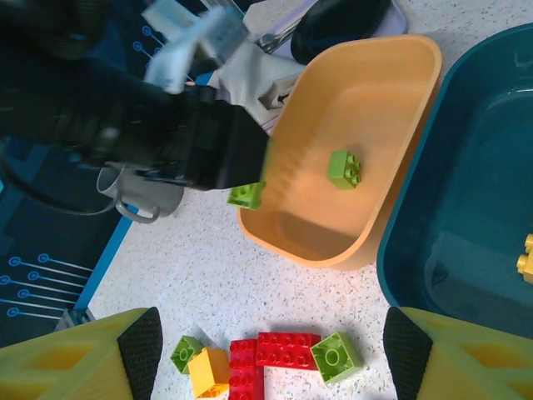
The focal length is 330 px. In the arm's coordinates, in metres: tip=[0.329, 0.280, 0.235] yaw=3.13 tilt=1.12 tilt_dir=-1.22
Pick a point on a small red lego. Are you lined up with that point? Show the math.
Small red lego: at (287, 350)
Spot straight below the gripper: (442, 369)
Error right in the picture ≈ -0.129 m
Error up in the picture ≈ 0.022 m
Picture right, in the arm's axes = (cos(yaw), sin(yaw)) = (cos(3.13), sin(3.13)) = (-1.000, 0.012)
Picture up, in the arm's axes = (-sin(yaw), cos(yaw)) = (-0.012, -1.000)
Move = error right × picture right + error up × picture up = -0.129 × (-1.000, 0.012) + 0.022 × (-0.012, -1.000) = (0.129, -0.024) m
Target = tip + move = (0.329, 0.280) + (0.129, -0.024) = (0.458, 0.256) m
Distance to move = √(0.129² + (-0.024)²) = 0.131 m
Lined up (within 0.02 m)? 0.131 ≥ 0.02, so no
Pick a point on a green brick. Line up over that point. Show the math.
Green brick: at (337, 358)
Spot straight below the gripper: (442, 369)
Error right in the picture ≈ -0.082 m
Error up in the picture ≈ 0.012 m
Picture right, in the arm's axes = (cos(yaw), sin(yaw)) = (cos(3.13), sin(3.13)) = (-1.000, 0.012)
Picture up, in the arm's axes = (-sin(yaw), cos(yaw)) = (-0.012, -1.000)
Move = error right × picture right + error up × picture up = -0.082 × (-1.000, 0.012) + 0.012 × (-0.012, -1.000) = (0.082, -0.013) m
Target = tip + move = (0.329, 0.280) + (0.082, -0.013) = (0.411, 0.267) m
Distance to move = √(0.082² + (-0.013)²) = 0.083 m
Lined up already (within 0.02 m)? 0.083 ≥ 0.02, so no
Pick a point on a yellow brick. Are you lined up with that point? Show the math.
Yellow brick: at (210, 366)
Spot straight below the gripper: (442, 369)
Error right in the picture ≈ -0.221 m
Error up in the picture ≈ 0.011 m
Picture right, in the arm's axes = (cos(yaw), sin(yaw)) = (cos(3.13), sin(3.13)) = (-1.000, 0.012)
Picture up, in the arm's axes = (-sin(yaw), cos(yaw)) = (-0.012, -1.000)
Move = error right × picture right + error up × picture up = -0.221 × (-1.000, 0.012) + 0.011 × (-0.012, -1.000) = (0.221, -0.014) m
Target = tip + move = (0.329, 0.280) + (0.221, -0.014) = (0.550, 0.266) m
Distance to move = √(0.221² + (-0.014)²) = 0.221 m
Lined up (within 0.02 m)? 0.221 ≥ 0.02, so no
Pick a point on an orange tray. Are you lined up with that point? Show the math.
Orange tray: at (361, 99)
Spot straight below the gripper: (442, 369)
Error right in the picture ≈ -0.013 m
Error up in the picture ≈ 0.296 m
Picture right, in the arm's axes = (cos(yaw), sin(yaw)) = (cos(3.13), sin(3.13)) = (-1.000, 0.012)
Picture up, in the arm's axes = (-sin(yaw), cos(yaw)) = (-0.012, -1.000)
Move = error right × picture right + error up × picture up = -0.013 × (-1.000, 0.012) + 0.296 × (-0.012, -1.000) = (0.009, -0.296) m
Target = tip + move = (0.329, 0.280) + (0.009, -0.296) = (0.338, -0.016) m
Distance to move = √(0.009² + (-0.296)²) = 0.296 m
Lined up (within 0.02 m)? 0.296 ≥ 0.02, so no
